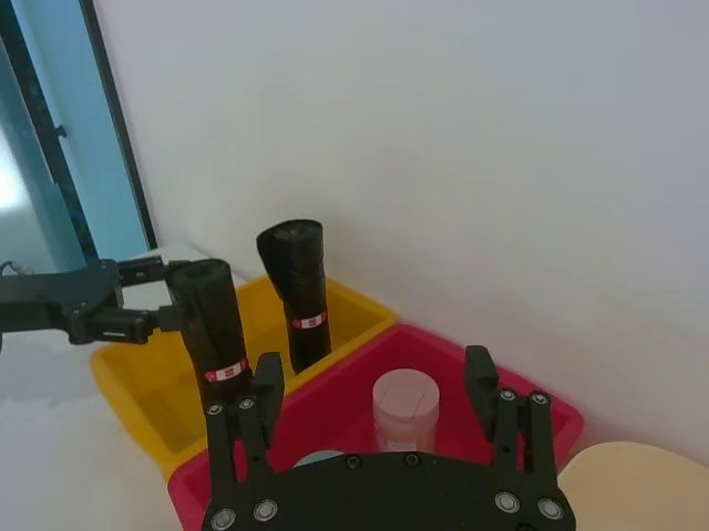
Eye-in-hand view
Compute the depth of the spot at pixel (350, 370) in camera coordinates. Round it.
37 cm
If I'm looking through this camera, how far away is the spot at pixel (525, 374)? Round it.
35 cm
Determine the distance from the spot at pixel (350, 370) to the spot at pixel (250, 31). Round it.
36 cm
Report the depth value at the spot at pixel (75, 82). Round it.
112 cm
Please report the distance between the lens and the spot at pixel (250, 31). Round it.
46 cm
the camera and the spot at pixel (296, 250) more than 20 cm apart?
Yep
